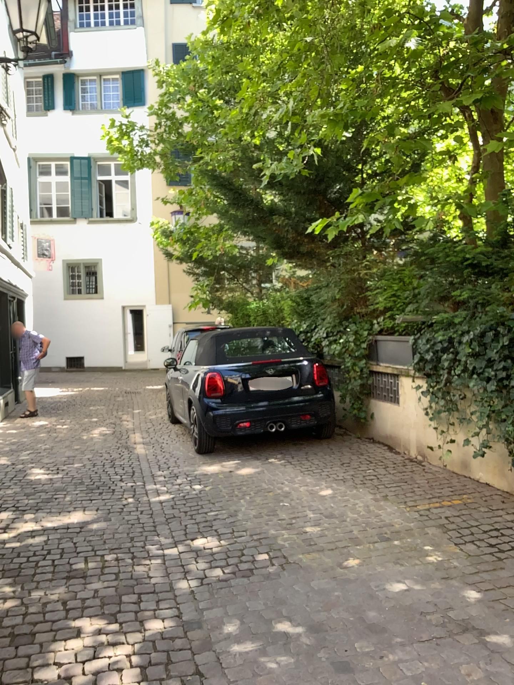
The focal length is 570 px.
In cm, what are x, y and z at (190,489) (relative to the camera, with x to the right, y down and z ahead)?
(-59, 129, 494)

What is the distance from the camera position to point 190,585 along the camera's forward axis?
314cm

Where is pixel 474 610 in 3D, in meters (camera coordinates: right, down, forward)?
(1.03, 1.29, 2.73)

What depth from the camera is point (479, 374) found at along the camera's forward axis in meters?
4.54

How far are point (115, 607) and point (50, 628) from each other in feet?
1.07

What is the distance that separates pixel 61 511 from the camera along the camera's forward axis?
14.7ft

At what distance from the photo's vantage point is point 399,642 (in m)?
2.50

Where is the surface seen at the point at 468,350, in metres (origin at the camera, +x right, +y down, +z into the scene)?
(1.68, 0.08, 4.57)

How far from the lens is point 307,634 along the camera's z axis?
260 cm

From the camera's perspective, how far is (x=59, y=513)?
14.5ft

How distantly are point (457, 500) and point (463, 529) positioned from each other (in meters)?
0.60

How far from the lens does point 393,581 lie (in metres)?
3.09

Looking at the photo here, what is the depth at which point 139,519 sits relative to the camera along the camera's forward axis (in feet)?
14.0

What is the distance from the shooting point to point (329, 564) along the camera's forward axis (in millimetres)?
3338
